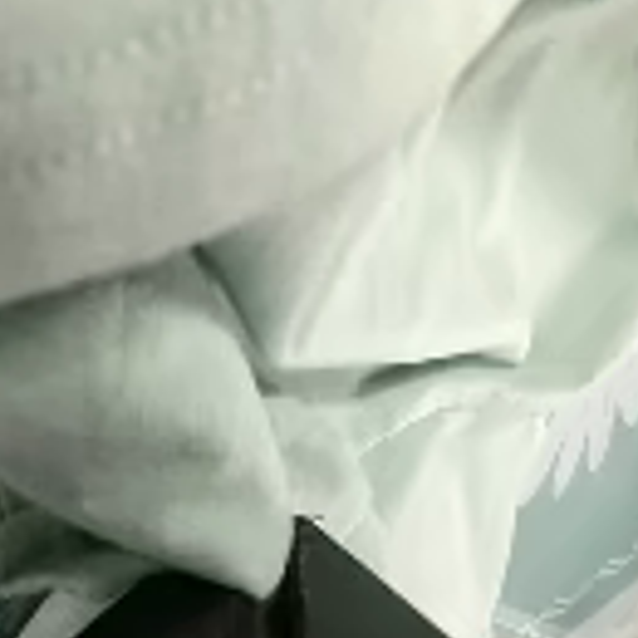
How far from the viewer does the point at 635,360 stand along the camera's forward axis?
0.336 meters

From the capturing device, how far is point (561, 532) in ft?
1.137

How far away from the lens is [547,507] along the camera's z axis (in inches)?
13.00

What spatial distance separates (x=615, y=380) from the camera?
332 mm

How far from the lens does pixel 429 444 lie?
0.253 meters

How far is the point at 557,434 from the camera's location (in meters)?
0.314

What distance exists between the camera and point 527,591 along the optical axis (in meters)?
0.343
